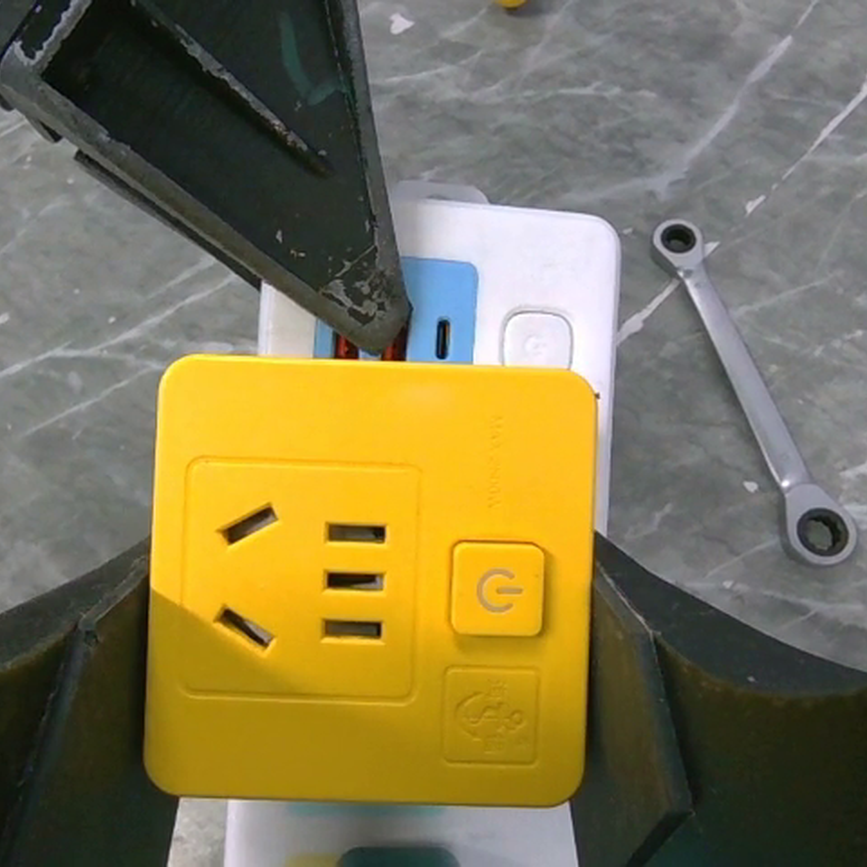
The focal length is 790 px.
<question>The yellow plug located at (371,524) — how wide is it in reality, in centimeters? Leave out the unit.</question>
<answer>5.7</answer>
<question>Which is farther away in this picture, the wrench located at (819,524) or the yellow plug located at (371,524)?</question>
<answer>wrench</answer>
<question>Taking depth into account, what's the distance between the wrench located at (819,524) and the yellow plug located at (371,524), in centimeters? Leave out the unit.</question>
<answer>21.3</answer>
